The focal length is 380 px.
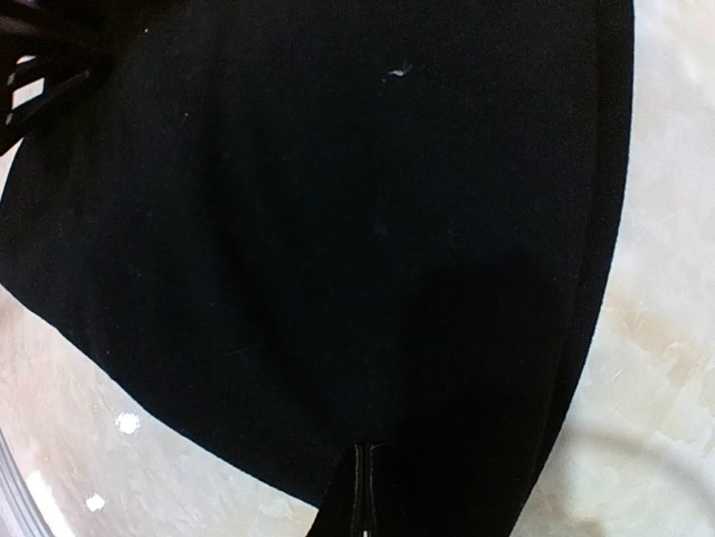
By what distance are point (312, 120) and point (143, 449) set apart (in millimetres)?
145

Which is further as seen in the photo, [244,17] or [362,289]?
[244,17]

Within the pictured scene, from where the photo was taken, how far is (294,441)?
106 millimetres

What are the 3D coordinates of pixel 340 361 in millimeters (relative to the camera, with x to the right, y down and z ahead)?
(-5, 26, 103)

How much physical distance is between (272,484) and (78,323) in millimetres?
123

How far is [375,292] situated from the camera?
10.1cm

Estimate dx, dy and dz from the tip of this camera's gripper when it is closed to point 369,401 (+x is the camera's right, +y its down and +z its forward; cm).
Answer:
(0.1, -1.7, 0.6)

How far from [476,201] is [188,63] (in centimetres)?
13.1

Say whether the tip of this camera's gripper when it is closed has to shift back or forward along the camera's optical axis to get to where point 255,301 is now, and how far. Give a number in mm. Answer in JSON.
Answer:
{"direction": "forward", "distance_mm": 20}

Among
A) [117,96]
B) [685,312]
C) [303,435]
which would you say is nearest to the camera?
[685,312]

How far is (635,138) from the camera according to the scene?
0.266ft

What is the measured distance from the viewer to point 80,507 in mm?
150

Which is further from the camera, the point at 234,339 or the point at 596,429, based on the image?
the point at 234,339

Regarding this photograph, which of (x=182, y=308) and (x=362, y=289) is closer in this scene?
(x=362, y=289)

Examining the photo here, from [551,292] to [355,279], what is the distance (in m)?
0.052

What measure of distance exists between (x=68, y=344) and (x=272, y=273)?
0.451 feet

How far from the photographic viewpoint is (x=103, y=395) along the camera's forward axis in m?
0.142

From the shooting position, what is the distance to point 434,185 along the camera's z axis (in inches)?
3.85

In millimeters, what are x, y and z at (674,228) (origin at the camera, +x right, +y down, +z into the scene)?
(83, -10, 76)

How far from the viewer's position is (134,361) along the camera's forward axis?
132mm

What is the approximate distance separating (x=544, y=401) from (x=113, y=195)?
18.2cm

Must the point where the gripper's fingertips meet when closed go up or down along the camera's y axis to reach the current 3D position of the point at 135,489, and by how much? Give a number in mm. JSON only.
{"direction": "down", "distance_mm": 48}

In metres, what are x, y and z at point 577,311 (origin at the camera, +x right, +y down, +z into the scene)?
(0.054, 0.011, 0.084)

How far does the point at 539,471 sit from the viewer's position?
0.083 metres

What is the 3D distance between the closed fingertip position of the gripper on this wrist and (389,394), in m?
0.021

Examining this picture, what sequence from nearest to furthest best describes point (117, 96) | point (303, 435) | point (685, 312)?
point (685, 312), point (303, 435), point (117, 96)

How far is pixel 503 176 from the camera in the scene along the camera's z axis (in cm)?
9.1
